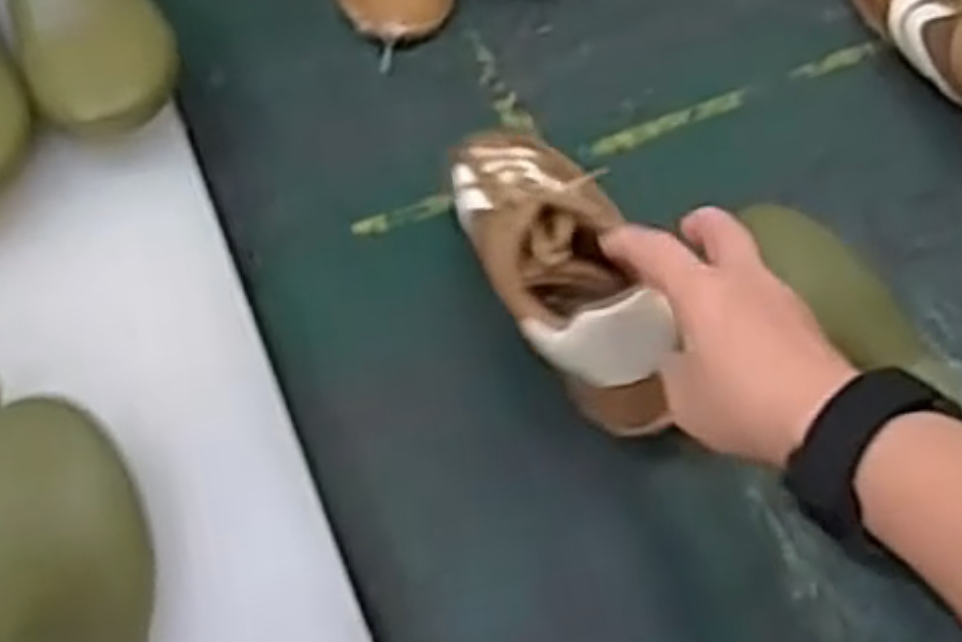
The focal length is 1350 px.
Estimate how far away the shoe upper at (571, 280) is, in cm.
66.8
